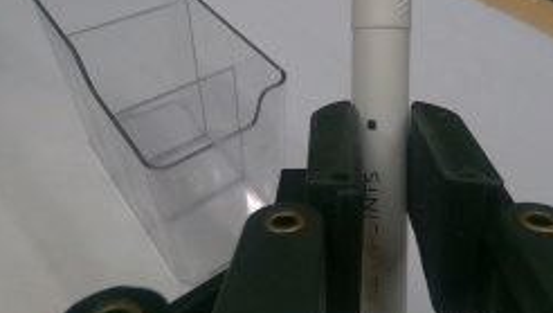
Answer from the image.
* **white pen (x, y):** 381,68
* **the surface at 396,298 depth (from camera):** 9.8 centimeters.
